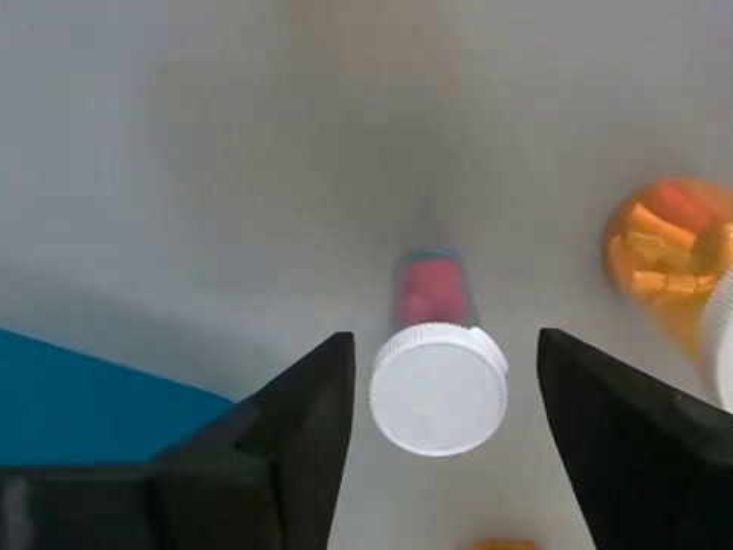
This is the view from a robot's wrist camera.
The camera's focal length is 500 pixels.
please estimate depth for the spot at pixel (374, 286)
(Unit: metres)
0.157 m
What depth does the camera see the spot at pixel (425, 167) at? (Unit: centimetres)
14.3 cm
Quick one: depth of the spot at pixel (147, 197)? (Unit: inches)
6.2 in
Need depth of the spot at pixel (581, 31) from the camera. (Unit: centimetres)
12.6 cm
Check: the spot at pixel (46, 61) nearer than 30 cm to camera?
yes
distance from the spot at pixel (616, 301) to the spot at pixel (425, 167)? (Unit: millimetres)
72 mm
